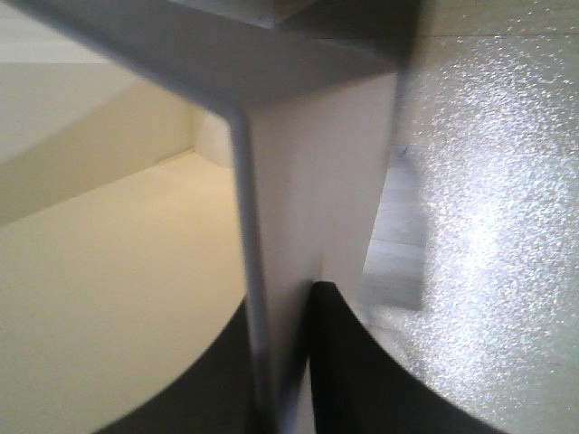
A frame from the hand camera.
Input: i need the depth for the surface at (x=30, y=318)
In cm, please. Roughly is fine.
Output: roughly 28cm
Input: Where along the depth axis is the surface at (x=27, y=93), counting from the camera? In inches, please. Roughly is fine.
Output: roughly 14in
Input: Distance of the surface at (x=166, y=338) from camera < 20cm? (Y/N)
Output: N
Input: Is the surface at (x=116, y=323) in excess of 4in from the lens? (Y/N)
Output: Y
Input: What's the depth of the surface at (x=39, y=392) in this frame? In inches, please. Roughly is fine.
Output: roughly 8in
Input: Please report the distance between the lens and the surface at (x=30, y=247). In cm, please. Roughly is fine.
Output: roughly 37cm
